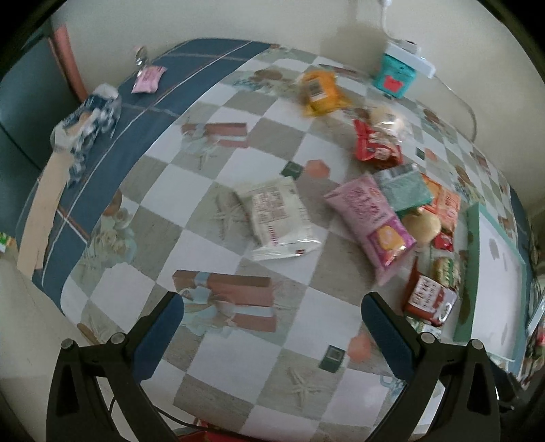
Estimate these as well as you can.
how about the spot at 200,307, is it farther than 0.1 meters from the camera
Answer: Yes
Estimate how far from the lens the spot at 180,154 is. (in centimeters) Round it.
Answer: 23 centimeters from the camera.
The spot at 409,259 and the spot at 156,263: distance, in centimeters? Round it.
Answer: I'd say 28 centimeters.
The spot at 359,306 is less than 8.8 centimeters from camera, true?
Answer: No
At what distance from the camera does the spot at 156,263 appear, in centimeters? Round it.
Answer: Somewhere near 18 centimeters.
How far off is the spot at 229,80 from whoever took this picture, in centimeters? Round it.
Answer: Its depth is about 30 centimeters.
